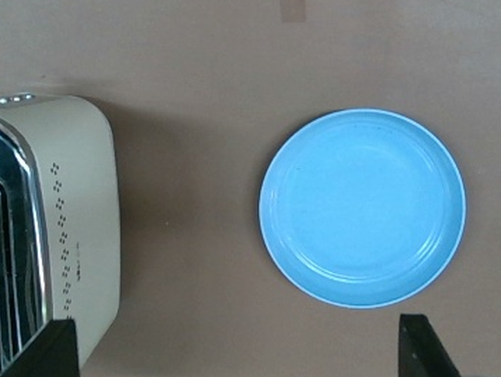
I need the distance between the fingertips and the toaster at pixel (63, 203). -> 28.4 cm
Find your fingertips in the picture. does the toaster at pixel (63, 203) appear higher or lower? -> higher
